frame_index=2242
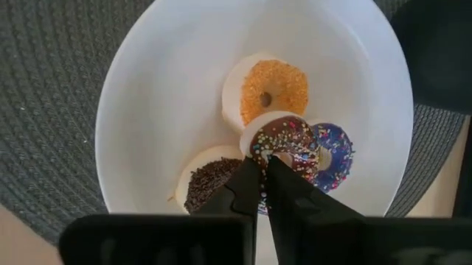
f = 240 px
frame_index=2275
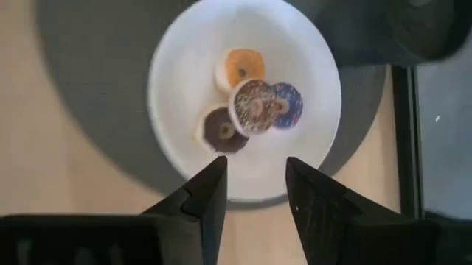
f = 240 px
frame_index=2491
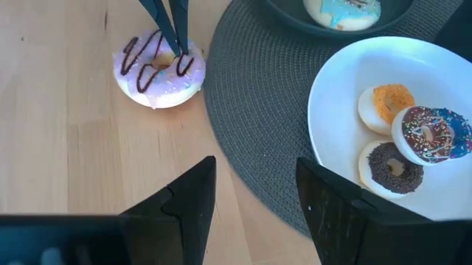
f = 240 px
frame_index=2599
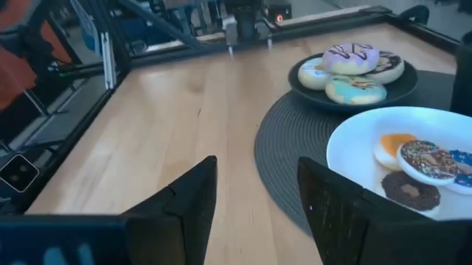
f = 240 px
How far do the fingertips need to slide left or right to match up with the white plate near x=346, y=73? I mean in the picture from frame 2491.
Right 4.1 in.
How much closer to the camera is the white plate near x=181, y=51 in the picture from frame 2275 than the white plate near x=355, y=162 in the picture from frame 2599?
2.9 in.
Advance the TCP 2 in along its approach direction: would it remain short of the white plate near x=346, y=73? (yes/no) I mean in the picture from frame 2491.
Yes.
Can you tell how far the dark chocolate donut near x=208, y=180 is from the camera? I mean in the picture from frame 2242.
4.9 in.
